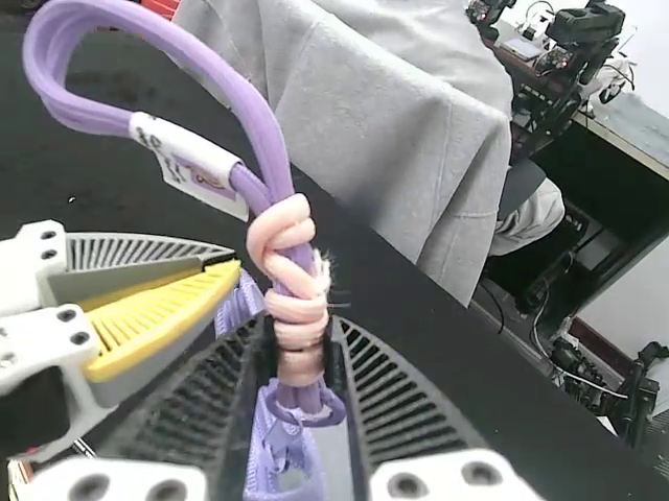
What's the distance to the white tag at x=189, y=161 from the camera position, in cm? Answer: 12.4 cm
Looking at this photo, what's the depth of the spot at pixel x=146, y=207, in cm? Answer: 44.9 cm
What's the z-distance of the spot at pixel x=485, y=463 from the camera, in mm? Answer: 76 mm
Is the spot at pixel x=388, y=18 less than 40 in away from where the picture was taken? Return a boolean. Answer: true
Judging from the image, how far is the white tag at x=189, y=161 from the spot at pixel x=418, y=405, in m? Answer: 0.082 m
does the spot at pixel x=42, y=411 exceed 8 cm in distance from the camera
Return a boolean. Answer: true
